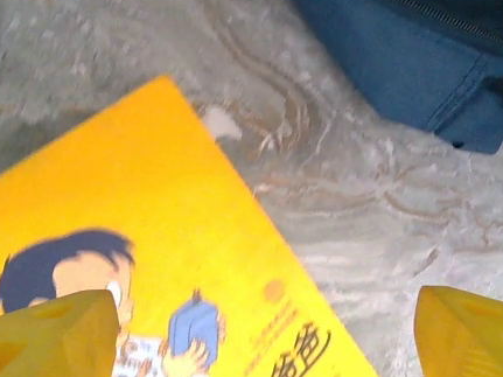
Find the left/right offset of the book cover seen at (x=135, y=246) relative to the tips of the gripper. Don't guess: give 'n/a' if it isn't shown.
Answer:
left 5.0 cm
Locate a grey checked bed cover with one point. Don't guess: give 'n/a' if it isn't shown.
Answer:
n/a
